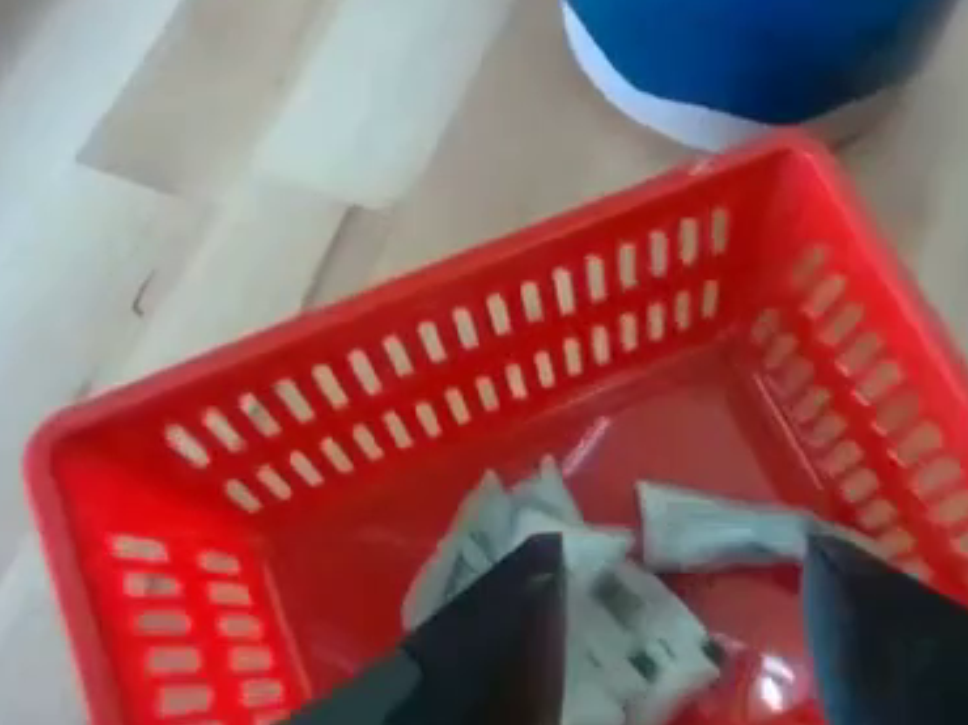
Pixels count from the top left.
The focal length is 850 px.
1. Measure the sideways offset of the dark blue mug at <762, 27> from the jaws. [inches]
0.9 right
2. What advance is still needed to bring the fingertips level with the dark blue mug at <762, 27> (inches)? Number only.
4.0
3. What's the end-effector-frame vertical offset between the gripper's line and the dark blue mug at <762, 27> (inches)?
2.9 up
